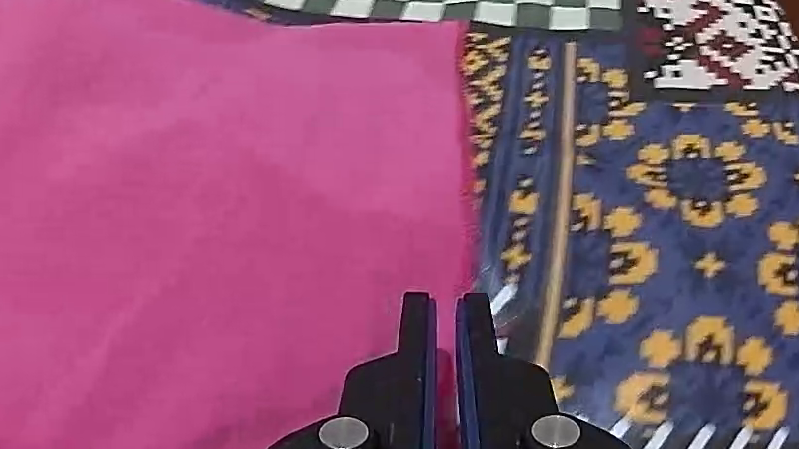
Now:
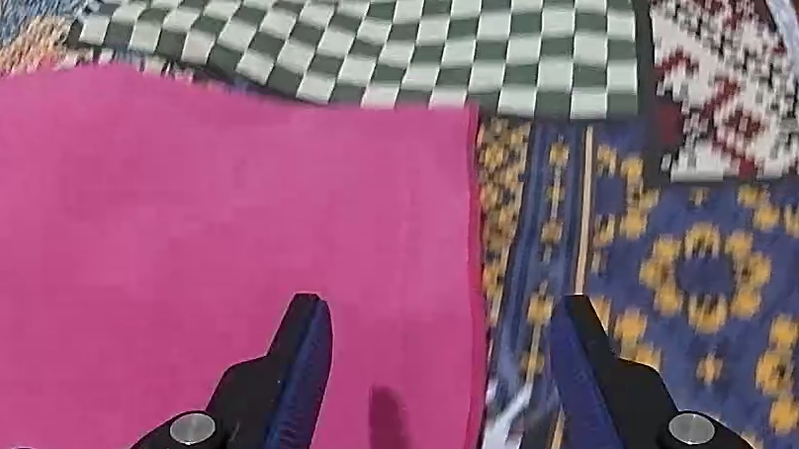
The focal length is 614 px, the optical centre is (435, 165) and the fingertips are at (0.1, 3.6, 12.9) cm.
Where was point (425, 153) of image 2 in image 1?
[401, 56]
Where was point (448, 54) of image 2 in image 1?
out of view
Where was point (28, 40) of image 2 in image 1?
out of view
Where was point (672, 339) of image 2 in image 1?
[668, 234]
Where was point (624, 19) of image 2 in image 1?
out of view
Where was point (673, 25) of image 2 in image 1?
out of view
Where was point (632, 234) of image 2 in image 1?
[618, 138]
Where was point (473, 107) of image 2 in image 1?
[455, 21]
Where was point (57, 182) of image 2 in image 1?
[13, 72]
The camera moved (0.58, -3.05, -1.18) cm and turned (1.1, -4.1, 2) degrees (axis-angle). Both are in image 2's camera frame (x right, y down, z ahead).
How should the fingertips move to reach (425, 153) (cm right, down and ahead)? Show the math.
Same point in image 1: (401, 56)
Lens distortion: small
Without the rotation = (401, 56) rotated by (-1.1, 4.1, -2) degrees = (441, 69)
Disparity in y = 69 - 153 = -84 px
Pixels from centre = 69 - 165 = -96 px
Depth = (focal length × move down - pixels from centre × move ahead) / disparity = (614 × (-3.05) - (-96) × (-1.18)) / (-84) = (-1872.7 - 113.28) / (-84) = -1985.98 / (-84) = 23.6 cm
Right of the camera = (x - centre x) × depth / focal length = (425 - 435) × 23.6 / 614 = -0.4 cm
Down from the camera = (y - centre y) × depth / focal length = (153 - 165) × 23.6 / 614 = -0.5 cm
Offset = (right, down, depth) - fingertips = (-0.4, -0.5, 23.6) - (0.1, 3.6, 12.9) = (-0.5, -4.1, 10.7) cm
If I closed now, would that point be between the fingertips? no
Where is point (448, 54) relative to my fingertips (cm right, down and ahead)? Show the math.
Same point in image 1: out of view, so can't triangulate
Depth ≈ 27.2 cm
Right of the camera = (x - centre x) × depth / focal length = (448 - 435) × 27.2 / 614 = 0.6 cm
Down from the camera = (y - centre y) × depth / focal length = (54 - 165) × 27.2 / 614 = -4.9 cm
Offset = (right, down, depth) - fingertips = (0.6, -4.9, 27.2) - (0.1, 3.6, 12.9) = (0.5, -8.5, 14.3) cm
If I closed now, would that point be between the fingertips? no
